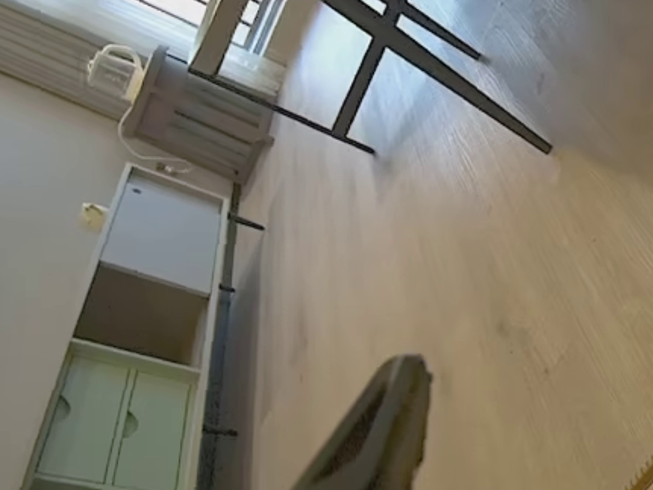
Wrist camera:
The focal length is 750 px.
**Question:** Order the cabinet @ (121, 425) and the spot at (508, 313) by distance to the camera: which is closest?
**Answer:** Going with the spot at (508, 313).

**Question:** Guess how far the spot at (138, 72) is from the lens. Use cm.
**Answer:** 337.8 centimeters from the camera.

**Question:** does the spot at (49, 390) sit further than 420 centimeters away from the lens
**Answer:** nope

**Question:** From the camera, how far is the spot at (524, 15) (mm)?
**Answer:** Looks like 1349 millimeters.

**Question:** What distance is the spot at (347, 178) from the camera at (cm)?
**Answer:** 215.7 centimeters or so.

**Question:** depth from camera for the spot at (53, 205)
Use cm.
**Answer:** 312.1 centimeters.

